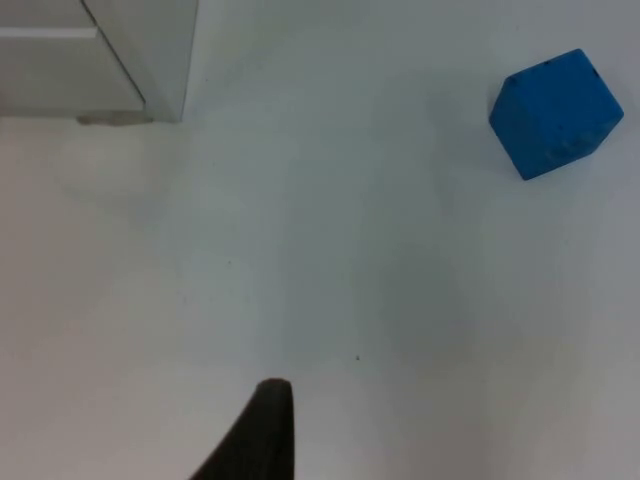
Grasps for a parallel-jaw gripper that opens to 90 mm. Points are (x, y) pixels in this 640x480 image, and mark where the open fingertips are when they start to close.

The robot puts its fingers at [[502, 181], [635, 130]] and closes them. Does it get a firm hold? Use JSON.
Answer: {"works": true}

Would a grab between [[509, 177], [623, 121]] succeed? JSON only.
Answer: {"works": true}

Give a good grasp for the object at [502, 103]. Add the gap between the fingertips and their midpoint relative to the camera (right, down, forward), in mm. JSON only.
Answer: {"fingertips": [[508, 74], [591, 177]], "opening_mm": 85, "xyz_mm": [143, -83, 382]}

